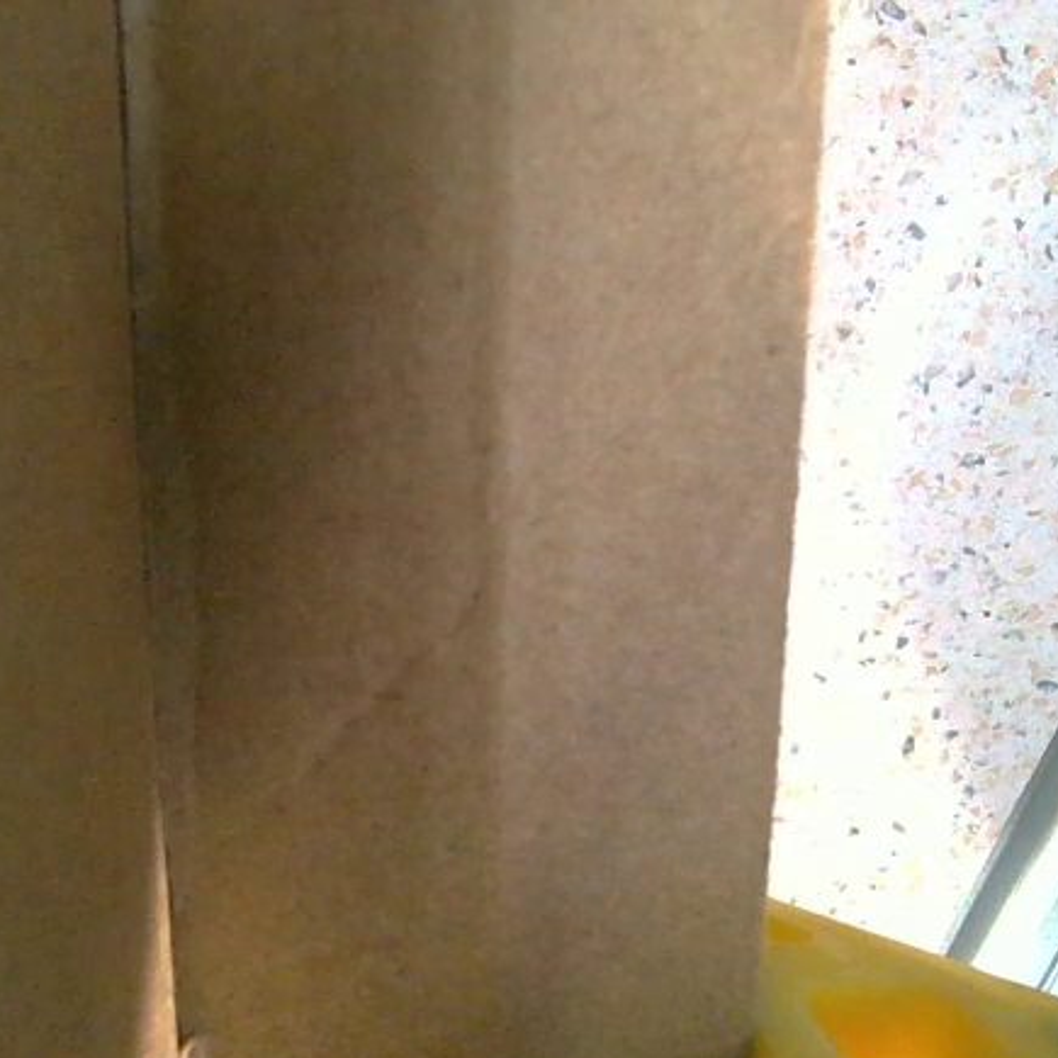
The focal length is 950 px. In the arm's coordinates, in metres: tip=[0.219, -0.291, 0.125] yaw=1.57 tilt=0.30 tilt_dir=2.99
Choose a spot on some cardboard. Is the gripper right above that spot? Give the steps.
Cardboard: at (487, 244)
Where the gripper would land: (460, 930)
Error right in the image ≈ 0.000 m
Error up in the image ≈ 0.059 m
Image right, in the arm's axes = (cos(yaw), sin(yaw)) = (cos(1.57), sin(1.57)) = (0.001, 1.000)
Image up, in the arm's axes = (-sin(yaw), cos(yaw)) = (-1.000, 0.001)
Move = error right × image right + error up × image up = 0.000 × (0.001, 1.000) + 0.059 × (-1.000, 0.001) = (-0.059, 0.000) m
Target = tip + move = (0.219, -0.291) + (-0.059, 0.000) = (0.160, -0.291) m
Length of the move = √((-0.059)² + 0.000²) = 0.059 m
Lined up (within 0.02 m)? 0.059 ≥ 0.02, so no
